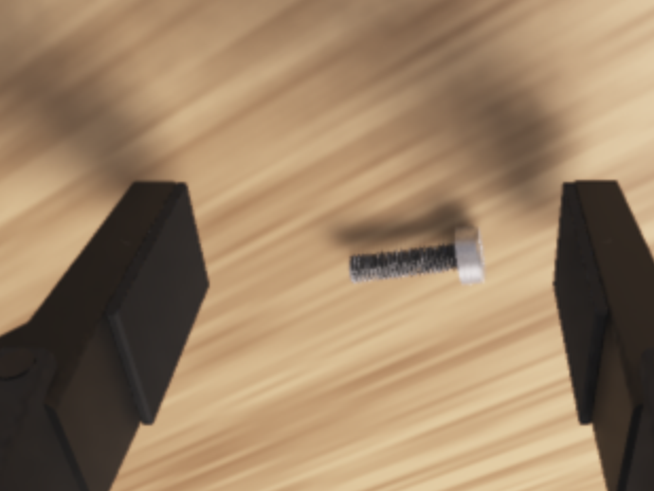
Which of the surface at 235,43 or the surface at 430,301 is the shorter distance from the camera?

the surface at 235,43

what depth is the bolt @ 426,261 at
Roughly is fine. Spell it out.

one hundred forty-four millimetres

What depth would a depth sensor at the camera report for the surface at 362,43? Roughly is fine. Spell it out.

one hundred twenty-five millimetres

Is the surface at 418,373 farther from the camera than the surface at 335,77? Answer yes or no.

yes

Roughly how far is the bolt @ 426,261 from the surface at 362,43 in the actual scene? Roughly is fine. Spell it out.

forty-five millimetres

